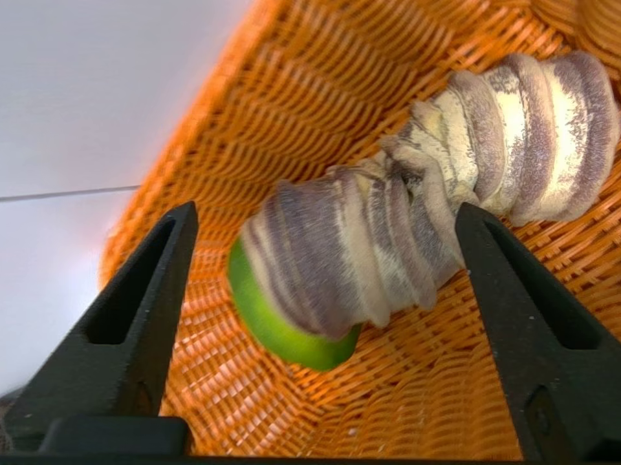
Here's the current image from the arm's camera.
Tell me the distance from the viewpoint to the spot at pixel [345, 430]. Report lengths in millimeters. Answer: 236 mm.
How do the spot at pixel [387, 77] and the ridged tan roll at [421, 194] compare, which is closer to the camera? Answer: The ridged tan roll at [421, 194].
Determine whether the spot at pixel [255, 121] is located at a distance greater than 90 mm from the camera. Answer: Yes.
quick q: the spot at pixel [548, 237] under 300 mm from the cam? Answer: Yes.
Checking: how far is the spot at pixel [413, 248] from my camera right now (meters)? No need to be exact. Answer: 0.16 m.
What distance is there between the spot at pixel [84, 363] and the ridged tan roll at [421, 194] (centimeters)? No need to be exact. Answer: 13 cm.
